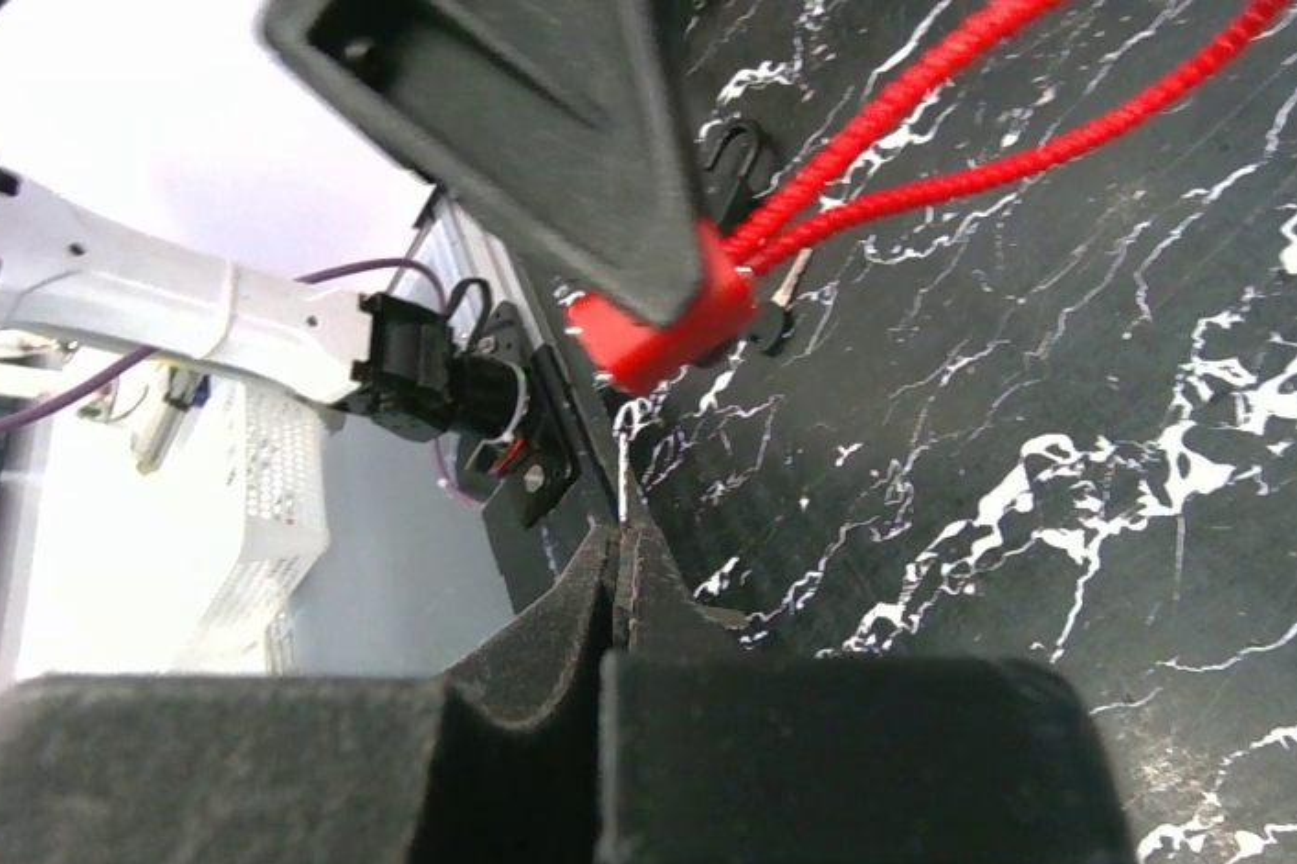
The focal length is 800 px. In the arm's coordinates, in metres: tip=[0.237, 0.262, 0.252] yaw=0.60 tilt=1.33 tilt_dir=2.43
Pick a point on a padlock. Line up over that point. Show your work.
Padlock: at (676, 327)
Going straight down, the gripper lands at: (1083, 635)
Error right in the image ≈ 0.023 m, after correcting for the viewing angle (in raw pixels, the point is left of the landing spot)
Error up in the image ≈ 0.033 m
Image right, in the arm's axes = (cos(yaw), sin(yaw)) = (cos(0.60), sin(0.60)) = (0.825, 0.565)
Image up, in the arm's axes = (-sin(yaw), cos(yaw)) = (-0.565, 0.825)
Move = error right × image right + error up × image up = 0.023 × (0.825, 0.565) + 0.033 × (-0.565, 0.825) = (0.000, 0.040) m
Goal = tip + move = (0.237, 0.262) + (0.000, 0.040) = (0.237, 0.302) m
Distance to move = √(0.000² + 0.040²) = 0.040 m
Already lined up (within 0.02 m)? 0.040 ≥ 0.02, so no
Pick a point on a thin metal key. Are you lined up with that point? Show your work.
Thin metal key: at (622, 492)
Going straight down, the gripper lands at: (1083, 635)
Error right in the image ≈ -0.255 m
Error up in the image ≈ 0.111 m
Image right, in the arm's axes = (cos(yaw), sin(yaw)) = (cos(0.60), sin(0.60)) = (0.825, 0.565)
Image up, in the arm's axes = (-sin(yaw), cos(yaw)) = (-0.565, 0.825)
Move = error right × image right + error up × image up = -0.255 × (0.825, 0.565) + 0.111 × (-0.565, 0.825) = (-0.273, -0.052) m
Goal = tip + move = (0.237, 0.262) + (-0.273, -0.052) = (-0.036, 0.210) m
Distance to move = √((-0.273)² + (-0.052)²) = 0.278 m
Lined up (within 0.02 m)? 0.278 ≥ 0.02, so no
